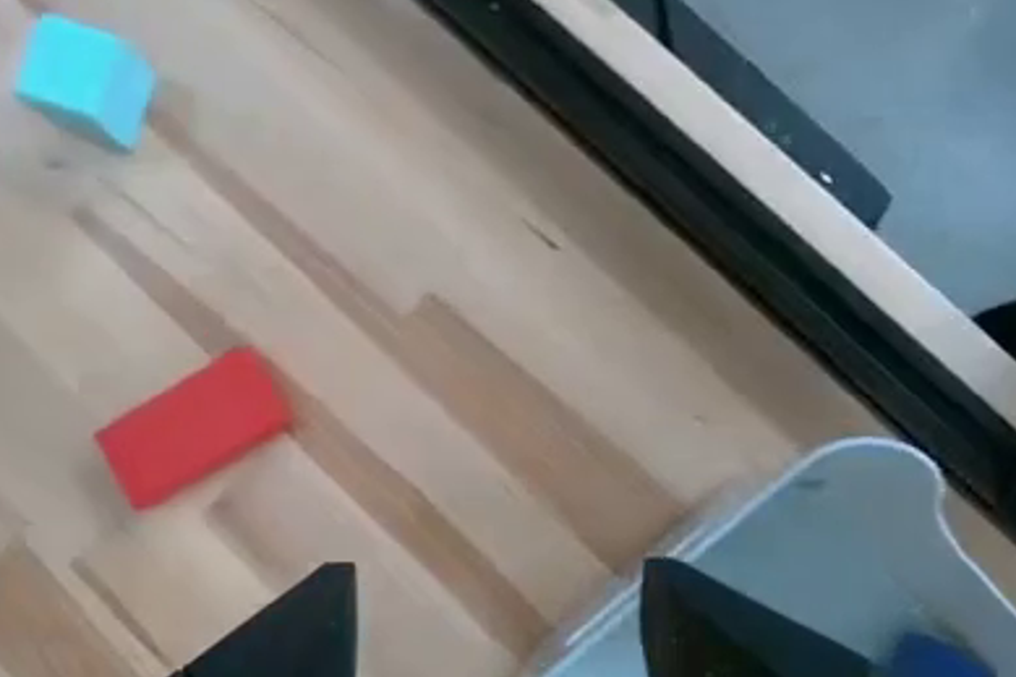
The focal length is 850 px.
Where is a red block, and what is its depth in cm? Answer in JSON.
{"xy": [189, 432], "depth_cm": 28.9}
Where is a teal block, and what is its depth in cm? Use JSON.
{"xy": [84, 71], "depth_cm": 27.8}
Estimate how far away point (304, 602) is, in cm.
9.3
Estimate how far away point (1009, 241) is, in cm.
110.0
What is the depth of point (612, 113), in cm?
27.9
